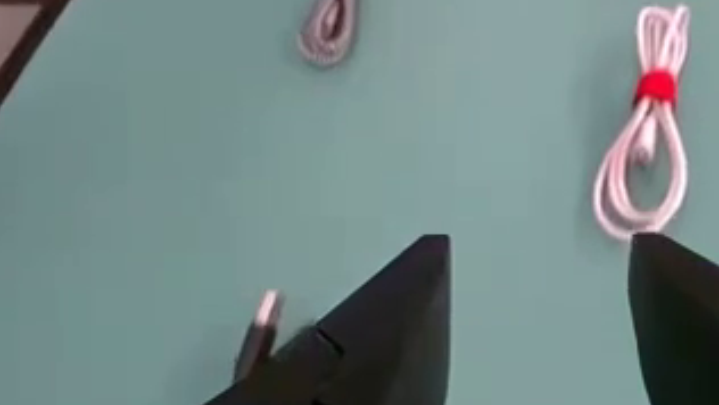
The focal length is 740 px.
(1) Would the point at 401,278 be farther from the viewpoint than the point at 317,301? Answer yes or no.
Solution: No
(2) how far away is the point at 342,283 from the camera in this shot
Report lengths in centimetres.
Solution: 32.5
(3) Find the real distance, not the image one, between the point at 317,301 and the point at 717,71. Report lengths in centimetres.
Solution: 21.7
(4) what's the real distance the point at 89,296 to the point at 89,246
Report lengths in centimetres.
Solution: 2.7
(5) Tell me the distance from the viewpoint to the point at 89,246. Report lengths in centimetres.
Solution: 37.1
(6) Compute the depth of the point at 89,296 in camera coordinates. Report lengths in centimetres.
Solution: 35.5
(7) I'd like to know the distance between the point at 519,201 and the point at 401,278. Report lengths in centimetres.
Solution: 24.6
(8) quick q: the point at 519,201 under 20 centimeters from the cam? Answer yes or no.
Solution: No
